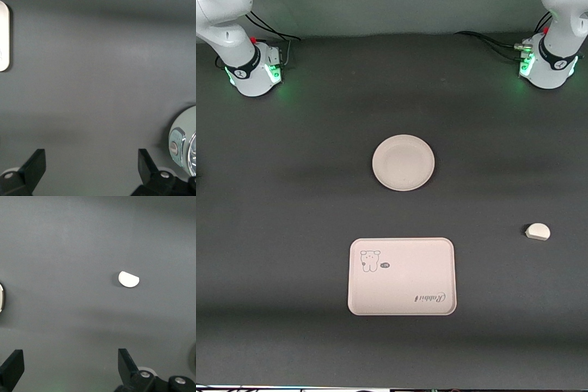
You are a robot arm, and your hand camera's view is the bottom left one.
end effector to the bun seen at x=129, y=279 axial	37.2 cm.
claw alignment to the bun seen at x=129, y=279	16.4 cm to the right, 9.2 cm up.
